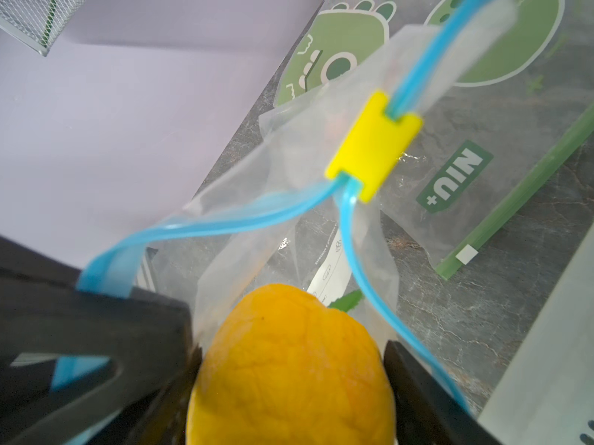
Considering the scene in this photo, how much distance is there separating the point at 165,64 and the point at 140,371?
54.0 cm

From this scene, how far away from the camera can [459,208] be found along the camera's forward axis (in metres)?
0.222

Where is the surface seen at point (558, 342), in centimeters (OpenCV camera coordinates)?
(18.8, 8.0, 18.7)

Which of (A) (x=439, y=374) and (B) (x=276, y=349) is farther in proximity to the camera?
(A) (x=439, y=374)

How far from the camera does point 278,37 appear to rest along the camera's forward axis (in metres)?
0.544

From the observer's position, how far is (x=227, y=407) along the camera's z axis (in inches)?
2.72

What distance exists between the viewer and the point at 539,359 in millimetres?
189

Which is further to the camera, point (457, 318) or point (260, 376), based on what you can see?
point (457, 318)

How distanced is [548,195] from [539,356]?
12.1 cm

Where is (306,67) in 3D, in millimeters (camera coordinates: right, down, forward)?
(12, -189, 322)

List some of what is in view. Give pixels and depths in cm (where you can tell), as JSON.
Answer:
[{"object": "yellow-orange peach", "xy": [286, 389], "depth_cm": 6.9}, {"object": "green leaf", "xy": [346, 300]}, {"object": "yellow slider", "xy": [373, 148]}]

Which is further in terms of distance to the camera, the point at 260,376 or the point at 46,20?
the point at 46,20

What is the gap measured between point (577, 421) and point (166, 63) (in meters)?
0.648

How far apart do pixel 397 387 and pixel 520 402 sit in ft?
0.584

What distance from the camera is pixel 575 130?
0.653ft

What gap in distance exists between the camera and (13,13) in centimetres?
24.3

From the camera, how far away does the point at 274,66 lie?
565 mm

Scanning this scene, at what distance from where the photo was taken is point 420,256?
25.6cm
